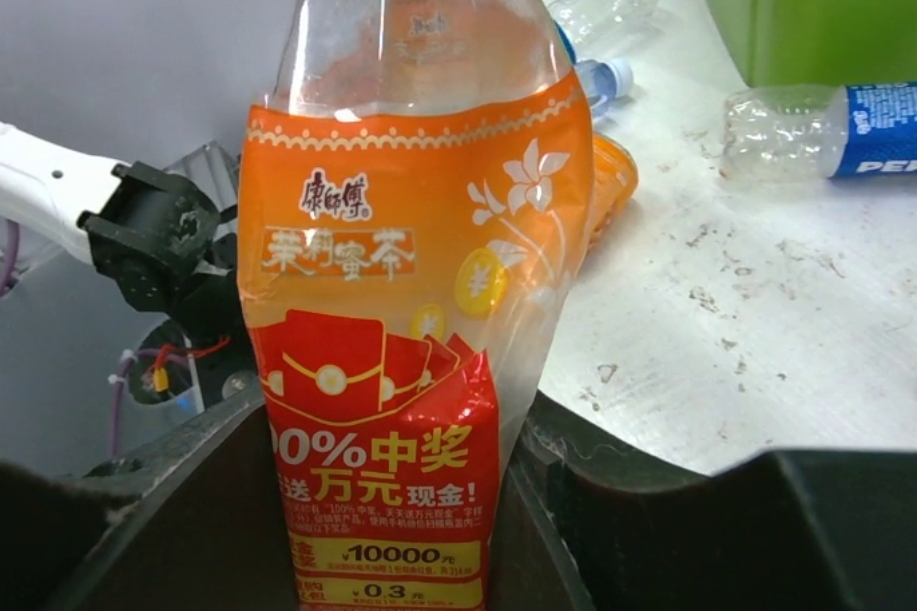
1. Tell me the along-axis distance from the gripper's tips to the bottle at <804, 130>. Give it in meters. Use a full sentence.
The along-axis distance from the fingertips to the bottle at <804, 130> works out to 0.228 meters.
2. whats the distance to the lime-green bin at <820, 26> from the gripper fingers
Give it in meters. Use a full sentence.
The distance from the fingertips to the lime-green bin is 0.404 meters.
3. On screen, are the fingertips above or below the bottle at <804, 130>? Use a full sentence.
In the 2D image, the fingertips are below the bottle at <804, 130>.
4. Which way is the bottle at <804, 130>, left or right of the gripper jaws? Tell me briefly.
The bottle at <804, 130> lies to the gripper's right.
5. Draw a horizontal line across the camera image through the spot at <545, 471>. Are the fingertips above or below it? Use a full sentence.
In the camera image, the fingertips are above the spot at <545, 471>.
